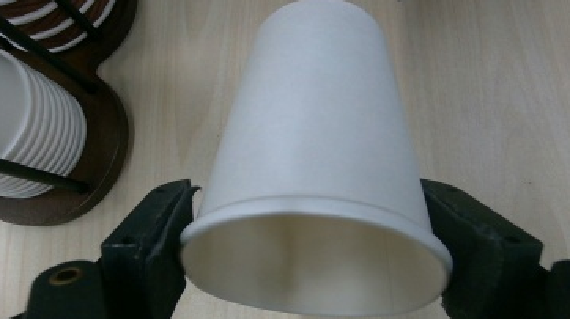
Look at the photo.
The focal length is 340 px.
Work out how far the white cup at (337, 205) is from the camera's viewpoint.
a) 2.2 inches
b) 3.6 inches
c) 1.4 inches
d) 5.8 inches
a)
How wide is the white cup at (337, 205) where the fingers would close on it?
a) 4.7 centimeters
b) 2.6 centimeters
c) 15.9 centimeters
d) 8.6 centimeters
a)
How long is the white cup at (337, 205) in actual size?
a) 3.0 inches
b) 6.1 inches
a)
